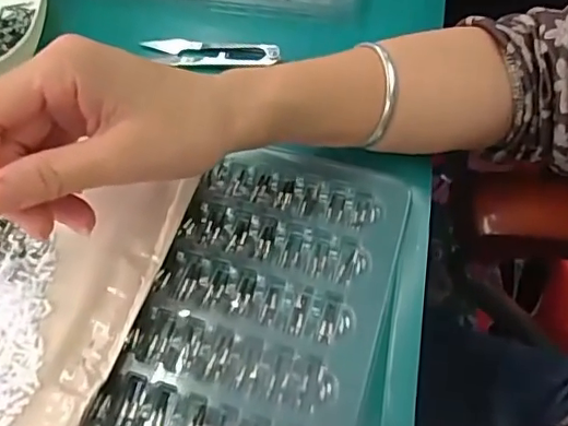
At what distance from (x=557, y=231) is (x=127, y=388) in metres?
0.265

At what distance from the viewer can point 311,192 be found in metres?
0.348

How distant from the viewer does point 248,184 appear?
0.351 meters

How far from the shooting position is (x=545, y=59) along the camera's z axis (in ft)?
1.084

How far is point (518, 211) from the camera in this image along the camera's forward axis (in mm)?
398

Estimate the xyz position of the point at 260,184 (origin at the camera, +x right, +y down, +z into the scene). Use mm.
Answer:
(-13, -19, 352)

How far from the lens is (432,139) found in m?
0.341

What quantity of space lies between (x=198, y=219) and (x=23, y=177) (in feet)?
0.354

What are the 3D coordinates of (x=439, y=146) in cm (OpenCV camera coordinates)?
(9.0, -4.0, 34.6)

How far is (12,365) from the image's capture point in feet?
0.956

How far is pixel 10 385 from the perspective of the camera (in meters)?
0.287

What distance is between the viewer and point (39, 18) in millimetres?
447

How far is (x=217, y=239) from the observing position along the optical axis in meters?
0.334

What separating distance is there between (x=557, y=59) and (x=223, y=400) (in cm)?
24.9

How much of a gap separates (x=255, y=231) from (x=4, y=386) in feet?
0.439

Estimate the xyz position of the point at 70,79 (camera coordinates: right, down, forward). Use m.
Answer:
(-0.089, -0.057, 0.250)
